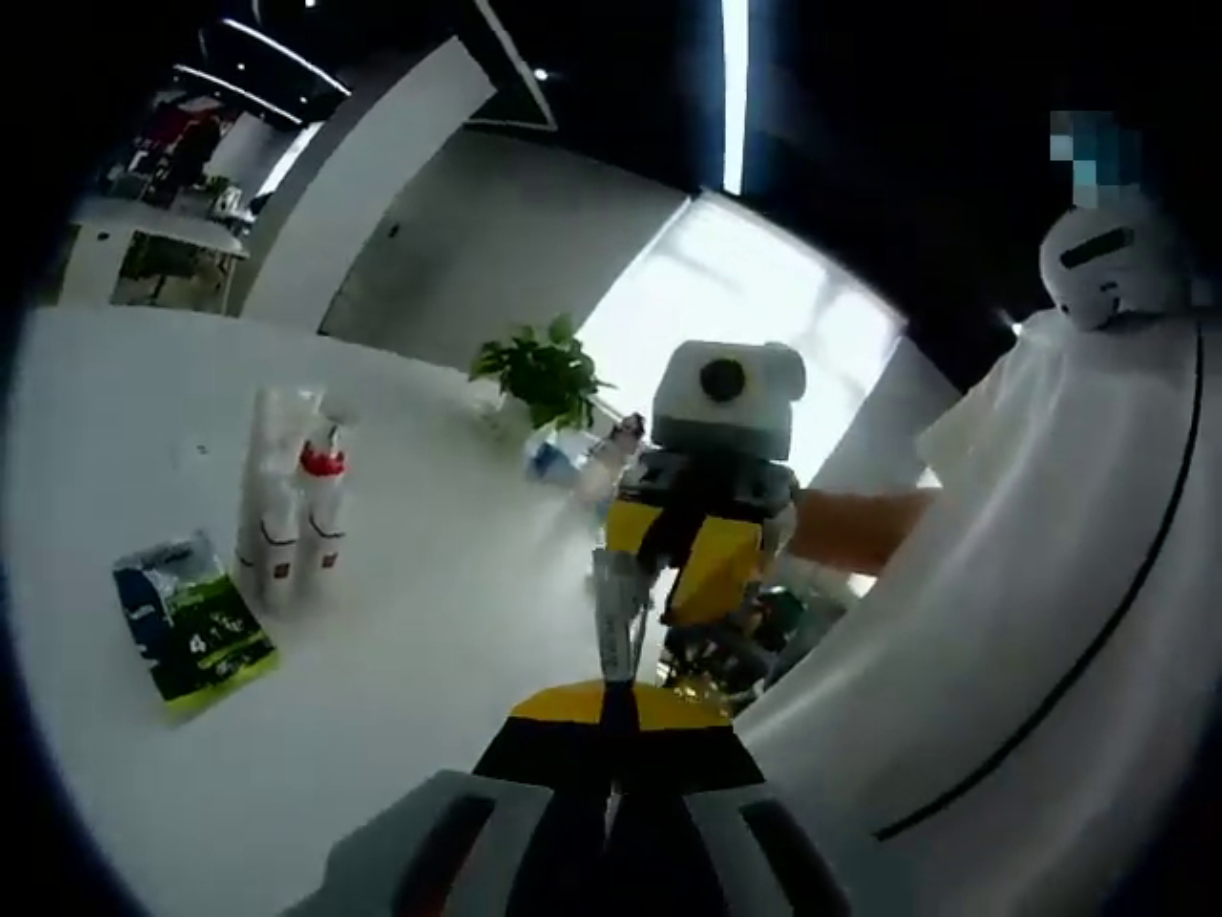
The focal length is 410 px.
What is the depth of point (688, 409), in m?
0.206
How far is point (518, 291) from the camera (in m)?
2.374
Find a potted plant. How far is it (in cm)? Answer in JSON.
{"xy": [541, 367], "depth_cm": 101.4}
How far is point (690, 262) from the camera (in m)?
2.274
